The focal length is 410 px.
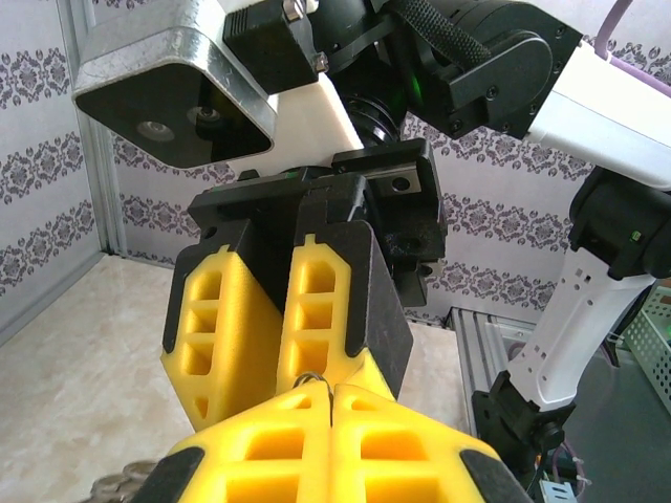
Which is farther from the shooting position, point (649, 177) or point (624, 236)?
point (624, 236)

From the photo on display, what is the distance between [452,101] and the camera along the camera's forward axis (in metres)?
0.190

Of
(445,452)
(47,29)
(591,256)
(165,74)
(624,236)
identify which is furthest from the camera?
(47,29)

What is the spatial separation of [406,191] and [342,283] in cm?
4.9

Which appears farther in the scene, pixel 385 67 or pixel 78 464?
pixel 78 464

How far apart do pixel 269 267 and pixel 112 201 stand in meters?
0.796

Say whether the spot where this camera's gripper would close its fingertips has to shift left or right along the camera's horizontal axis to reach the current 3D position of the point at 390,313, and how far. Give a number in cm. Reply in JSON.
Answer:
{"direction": "right", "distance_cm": 1.9}

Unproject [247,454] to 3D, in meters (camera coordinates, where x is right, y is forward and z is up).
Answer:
(-0.014, 0.072, -0.035)

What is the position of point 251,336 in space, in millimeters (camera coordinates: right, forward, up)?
(-26, 139, -28)

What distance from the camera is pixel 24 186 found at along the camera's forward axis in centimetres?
64.5

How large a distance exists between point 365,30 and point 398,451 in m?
0.168

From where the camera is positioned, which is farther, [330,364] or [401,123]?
[401,123]

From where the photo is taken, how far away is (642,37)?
1.894ft

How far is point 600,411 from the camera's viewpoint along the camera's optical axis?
2.156 ft

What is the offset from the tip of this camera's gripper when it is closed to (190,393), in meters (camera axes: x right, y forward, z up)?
(-0.042, 0.030, -0.007)

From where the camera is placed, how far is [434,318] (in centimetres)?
85.6

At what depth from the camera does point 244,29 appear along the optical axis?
10.0 centimetres

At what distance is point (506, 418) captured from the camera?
1.671 ft

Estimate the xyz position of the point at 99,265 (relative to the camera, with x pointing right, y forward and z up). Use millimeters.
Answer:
(-445, 795, -21)

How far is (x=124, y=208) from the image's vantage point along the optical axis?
84.5cm

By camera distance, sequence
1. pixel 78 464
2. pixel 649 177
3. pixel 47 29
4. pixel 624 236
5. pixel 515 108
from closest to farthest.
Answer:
pixel 515 108 < pixel 649 177 < pixel 624 236 < pixel 78 464 < pixel 47 29

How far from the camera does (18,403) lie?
533mm

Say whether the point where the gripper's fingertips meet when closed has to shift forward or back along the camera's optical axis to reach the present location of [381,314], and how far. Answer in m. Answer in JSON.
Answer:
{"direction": "forward", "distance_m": 0.027}

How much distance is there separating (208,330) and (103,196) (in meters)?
0.800

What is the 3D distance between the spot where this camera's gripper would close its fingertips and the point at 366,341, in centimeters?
2.0

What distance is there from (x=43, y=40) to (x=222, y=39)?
2.338 ft

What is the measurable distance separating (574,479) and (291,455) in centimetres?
64.7
